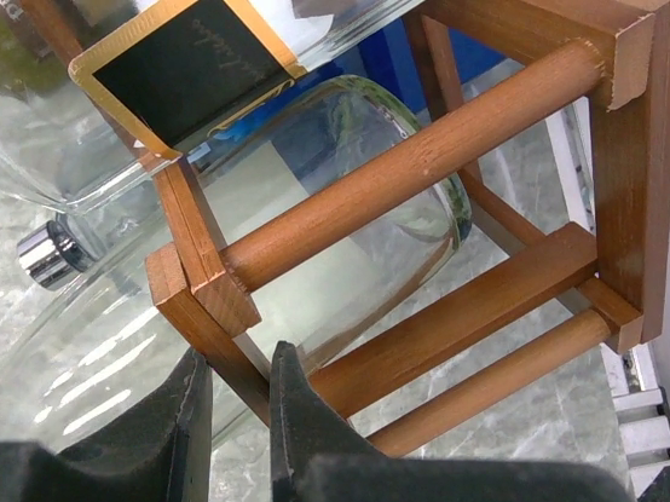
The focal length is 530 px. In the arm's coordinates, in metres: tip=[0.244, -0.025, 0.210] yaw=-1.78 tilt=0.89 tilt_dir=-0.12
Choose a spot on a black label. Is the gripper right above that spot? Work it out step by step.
Black label: at (198, 71)
Spot straight below the gripper: (243, 353)
Error right in the picture ≈ -0.007 m
Error up in the picture ≈ 0.072 m
Picture right, in the arm's axes = (cos(yaw), sin(yaw)) = (cos(-1.78), sin(-1.78)) = (-0.208, -0.978)
Picture up, in the arm's axes = (-sin(yaw), cos(yaw)) = (0.978, -0.208)
Move = error right × picture right + error up × picture up = -0.007 × (-0.208, -0.978) + 0.072 × (0.978, -0.208) = (0.072, -0.008) m
Target = tip + move = (0.244, -0.025) + (0.072, -0.008) = (0.316, -0.033) m
Length of the move = √(0.072² + (-0.008)²) = 0.072 m
Lined up (within 0.02 m)? 0.072 ≥ 0.02, so no
